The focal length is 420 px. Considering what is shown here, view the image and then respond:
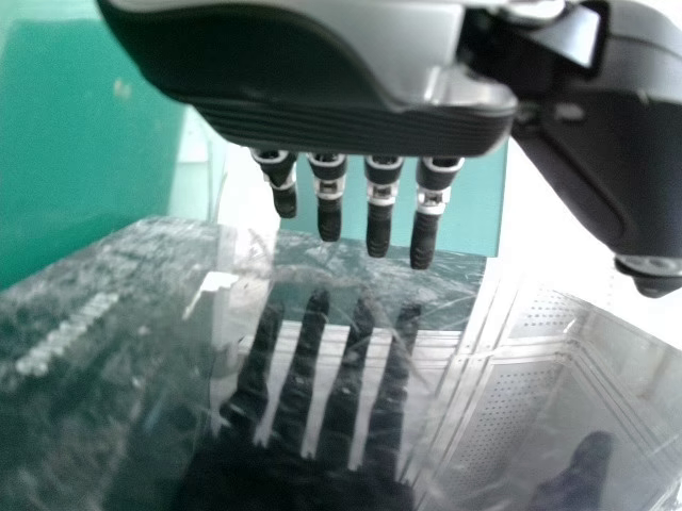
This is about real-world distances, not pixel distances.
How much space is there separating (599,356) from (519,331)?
4.3cm

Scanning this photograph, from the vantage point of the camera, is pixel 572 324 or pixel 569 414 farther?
pixel 572 324

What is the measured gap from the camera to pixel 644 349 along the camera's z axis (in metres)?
0.195

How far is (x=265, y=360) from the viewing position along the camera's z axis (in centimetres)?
13.3

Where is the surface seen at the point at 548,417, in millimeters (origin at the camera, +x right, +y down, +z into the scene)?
(64, 56, 120)

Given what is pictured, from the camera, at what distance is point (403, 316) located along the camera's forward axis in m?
0.195

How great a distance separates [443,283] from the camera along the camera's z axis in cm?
26.6

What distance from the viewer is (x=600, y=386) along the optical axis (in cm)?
14.5

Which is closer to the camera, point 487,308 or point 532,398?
point 532,398

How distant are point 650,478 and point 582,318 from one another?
0.159 m

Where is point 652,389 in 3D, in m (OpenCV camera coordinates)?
(0.132, 0.063, 0.147)

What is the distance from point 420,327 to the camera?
0.606 feet

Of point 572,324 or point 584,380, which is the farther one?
point 572,324

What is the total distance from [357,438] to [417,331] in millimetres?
84

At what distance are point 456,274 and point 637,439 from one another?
0.651 feet

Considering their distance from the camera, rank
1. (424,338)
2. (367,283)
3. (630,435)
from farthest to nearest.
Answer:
(367,283), (424,338), (630,435)

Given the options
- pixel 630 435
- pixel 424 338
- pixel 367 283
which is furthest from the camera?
pixel 367 283

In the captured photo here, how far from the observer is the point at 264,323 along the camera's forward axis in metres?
0.162

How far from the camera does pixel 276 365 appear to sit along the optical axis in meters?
0.130

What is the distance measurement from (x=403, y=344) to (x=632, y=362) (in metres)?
0.121

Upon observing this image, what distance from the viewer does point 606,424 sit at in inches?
4.67

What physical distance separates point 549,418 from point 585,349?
85 millimetres

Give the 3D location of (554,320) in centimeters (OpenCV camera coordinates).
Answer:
(11.8, 4.4, 22.4)
